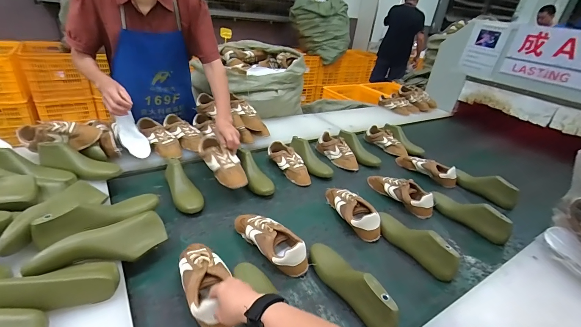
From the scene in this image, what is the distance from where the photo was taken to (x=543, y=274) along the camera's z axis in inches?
29.67

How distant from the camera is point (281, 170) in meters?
1.087

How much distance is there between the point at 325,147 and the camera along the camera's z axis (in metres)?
1.274

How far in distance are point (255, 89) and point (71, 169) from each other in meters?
0.796

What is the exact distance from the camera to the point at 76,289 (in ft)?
1.650

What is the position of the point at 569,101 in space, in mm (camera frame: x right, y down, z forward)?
(1596, -355, 1670)

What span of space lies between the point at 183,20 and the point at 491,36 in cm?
170.6

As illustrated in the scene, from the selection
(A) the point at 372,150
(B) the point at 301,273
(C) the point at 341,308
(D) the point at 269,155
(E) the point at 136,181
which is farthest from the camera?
(A) the point at 372,150

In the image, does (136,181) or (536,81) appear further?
(536,81)

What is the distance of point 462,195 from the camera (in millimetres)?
1148

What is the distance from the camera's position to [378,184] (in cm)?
105.5

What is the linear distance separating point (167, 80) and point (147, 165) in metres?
0.362

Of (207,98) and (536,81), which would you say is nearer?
(207,98)

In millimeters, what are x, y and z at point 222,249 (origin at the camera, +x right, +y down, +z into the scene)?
(-174, 219, 744)

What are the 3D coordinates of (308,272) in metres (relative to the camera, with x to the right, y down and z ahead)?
(0.043, 0.265, 0.710)

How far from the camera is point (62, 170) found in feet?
2.774

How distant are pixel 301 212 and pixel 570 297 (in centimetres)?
70.3

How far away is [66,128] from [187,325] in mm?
704

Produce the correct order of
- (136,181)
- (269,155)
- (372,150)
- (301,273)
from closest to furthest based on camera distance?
(301,273) → (136,181) → (269,155) → (372,150)

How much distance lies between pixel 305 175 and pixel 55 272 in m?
0.727

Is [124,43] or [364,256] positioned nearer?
[364,256]

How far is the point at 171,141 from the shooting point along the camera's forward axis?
3.427 ft

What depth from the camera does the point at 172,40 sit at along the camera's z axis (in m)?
1.078
